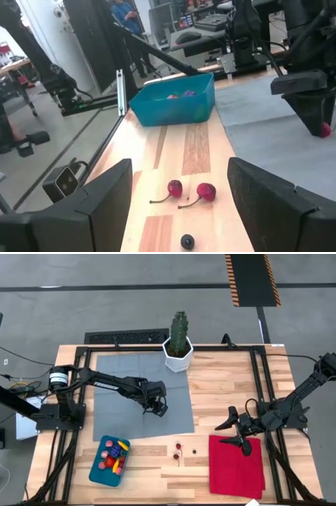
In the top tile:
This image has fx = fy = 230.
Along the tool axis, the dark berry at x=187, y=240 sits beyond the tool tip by 9.5 cm.
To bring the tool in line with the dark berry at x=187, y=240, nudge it right.
